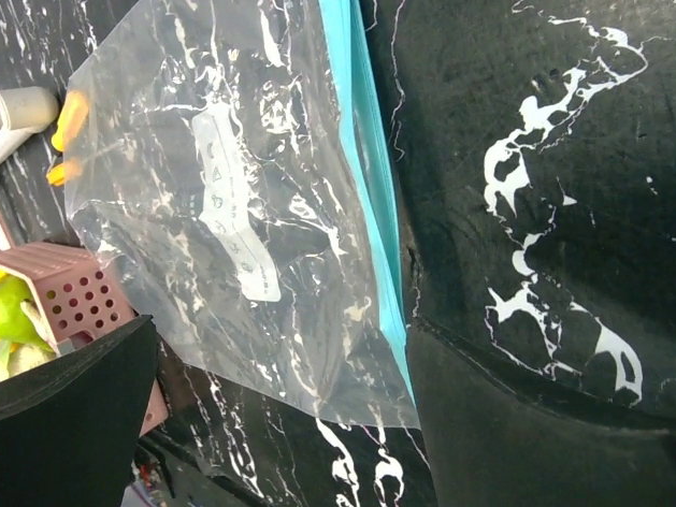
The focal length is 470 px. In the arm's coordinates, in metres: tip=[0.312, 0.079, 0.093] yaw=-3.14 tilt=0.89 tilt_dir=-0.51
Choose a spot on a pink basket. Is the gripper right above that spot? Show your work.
Pink basket: pixel (78, 298)
Going straight down, the gripper lands at: (398, 257)
Gap right in the image ~ -0.303 m
Gap up in the image ~ -0.141 m
Image right, in the arm's axes = (cos(yaw), sin(yaw)) = (cos(-3.14), sin(-3.14)) = (-1.000, -0.002)
Image up, in the arm's axes = (-sin(yaw), cos(yaw)) = (0.002, -1.000)
Move = gap right * image right + gap up * image up = -0.303 * (-1.000, -0.002) + (-0.141) * (0.002, -1.000) = (0.303, 0.142) m
Goal = tip + move = (0.312, 0.079) + (0.303, 0.142) = (0.615, 0.221) m
Distance to move = sqrt(0.303**2 + 0.142**2) = 0.335 m
Lined up (within 0.02 m)? 0.335 >= 0.02, so no
